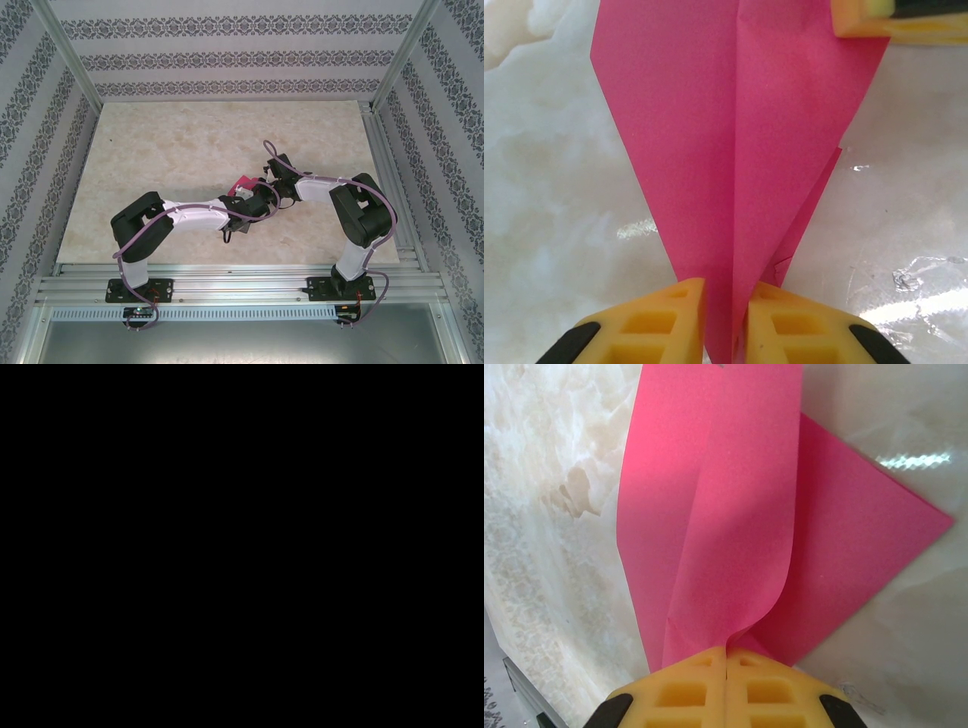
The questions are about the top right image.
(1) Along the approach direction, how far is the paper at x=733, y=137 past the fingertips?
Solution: 27 millimeters
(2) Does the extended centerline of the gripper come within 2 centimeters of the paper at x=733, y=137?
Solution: no
